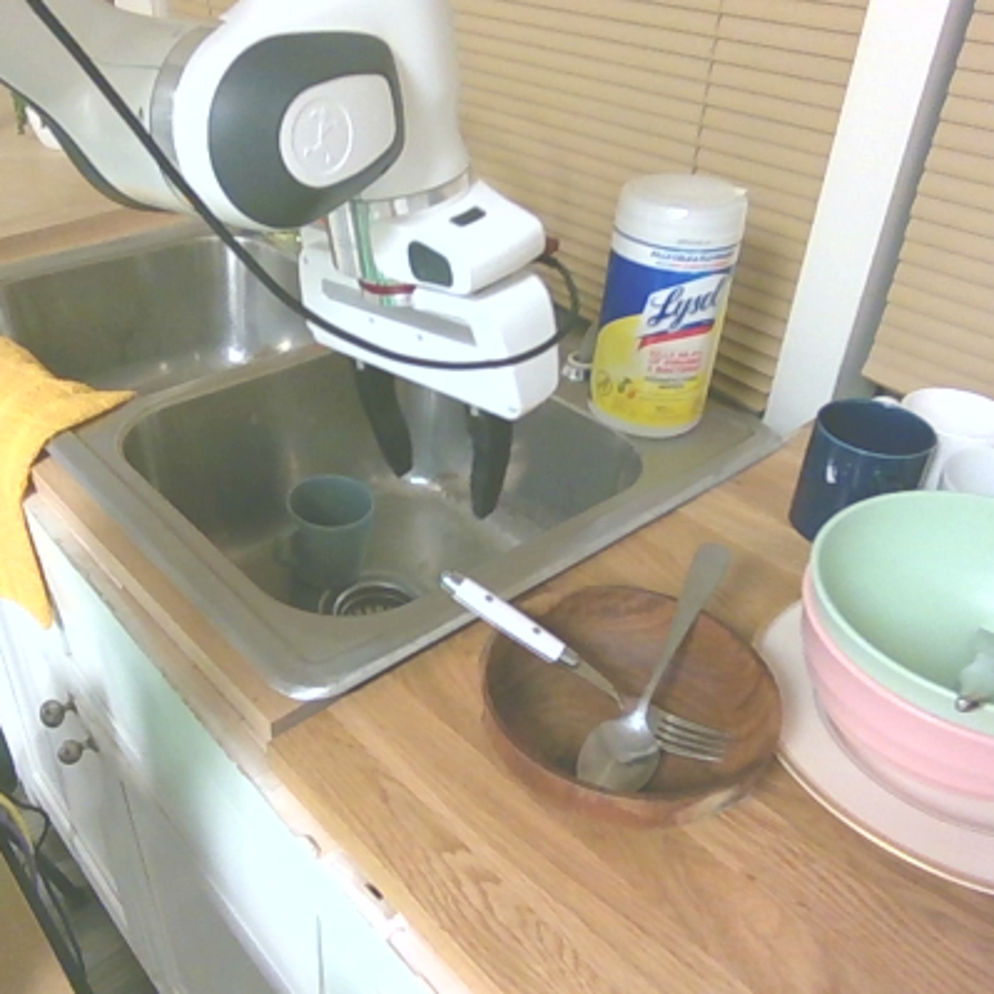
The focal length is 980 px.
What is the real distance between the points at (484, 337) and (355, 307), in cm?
11.9
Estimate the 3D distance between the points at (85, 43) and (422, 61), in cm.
16.6
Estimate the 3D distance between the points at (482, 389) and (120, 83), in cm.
24.5
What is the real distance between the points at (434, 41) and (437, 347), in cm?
16.2
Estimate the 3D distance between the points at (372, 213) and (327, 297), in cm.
11.9
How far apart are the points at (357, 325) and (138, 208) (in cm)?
15.5
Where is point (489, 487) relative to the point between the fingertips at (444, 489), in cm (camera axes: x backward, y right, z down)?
5.0, 2.5, 0.0
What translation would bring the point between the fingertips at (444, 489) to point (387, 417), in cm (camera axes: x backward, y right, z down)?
0.4, -4.0, -5.0
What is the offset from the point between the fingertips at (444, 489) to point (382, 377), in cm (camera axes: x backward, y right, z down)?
2.0, -4.3, -7.5
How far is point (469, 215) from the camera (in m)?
0.524
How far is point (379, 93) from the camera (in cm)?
45.6
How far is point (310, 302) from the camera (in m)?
0.657
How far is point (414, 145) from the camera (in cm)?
50.7
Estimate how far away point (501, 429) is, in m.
0.606
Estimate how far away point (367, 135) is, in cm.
45.9
